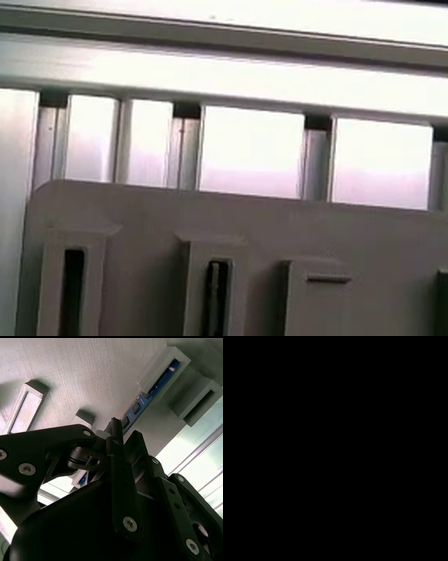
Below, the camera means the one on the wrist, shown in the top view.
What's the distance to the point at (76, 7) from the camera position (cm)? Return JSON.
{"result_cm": 18.7}
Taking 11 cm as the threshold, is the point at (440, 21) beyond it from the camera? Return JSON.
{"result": true}
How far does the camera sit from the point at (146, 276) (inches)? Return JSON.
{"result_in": 6.9}
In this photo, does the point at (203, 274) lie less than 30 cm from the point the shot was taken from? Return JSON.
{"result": true}
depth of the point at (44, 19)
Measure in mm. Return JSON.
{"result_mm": 186}
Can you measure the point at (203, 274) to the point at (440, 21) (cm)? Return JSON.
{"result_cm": 11.0}
